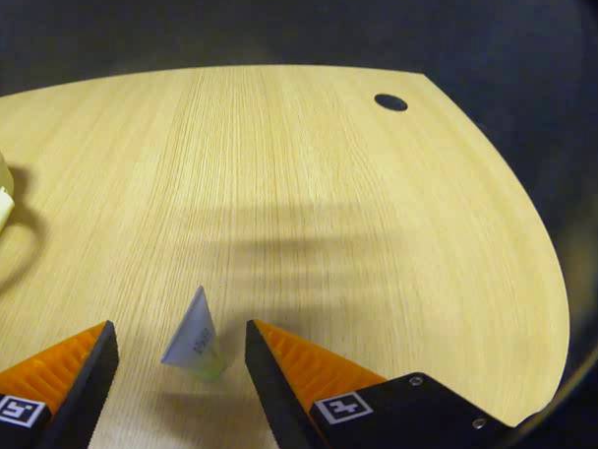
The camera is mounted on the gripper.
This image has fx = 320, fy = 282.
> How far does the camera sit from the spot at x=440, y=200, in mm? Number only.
340
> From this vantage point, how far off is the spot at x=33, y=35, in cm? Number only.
31.4
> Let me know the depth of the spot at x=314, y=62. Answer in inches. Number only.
20.1
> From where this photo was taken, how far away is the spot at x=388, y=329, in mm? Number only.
241
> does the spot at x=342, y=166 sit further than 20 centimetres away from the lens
Yes.
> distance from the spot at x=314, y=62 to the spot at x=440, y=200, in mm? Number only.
361
